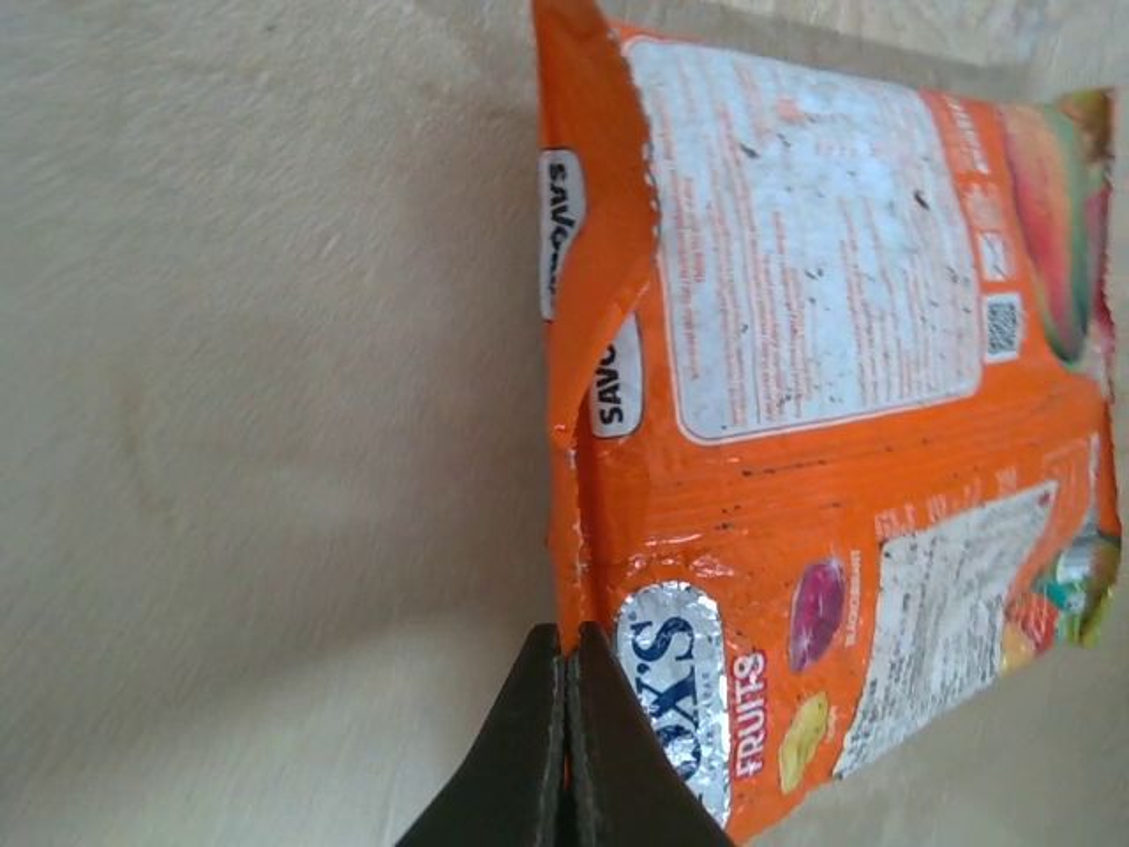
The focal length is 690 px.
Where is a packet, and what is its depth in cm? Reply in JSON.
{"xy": [829, 325], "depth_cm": 10.3}
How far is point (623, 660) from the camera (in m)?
0.095
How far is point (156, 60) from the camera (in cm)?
8.7
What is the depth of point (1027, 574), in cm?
14.7
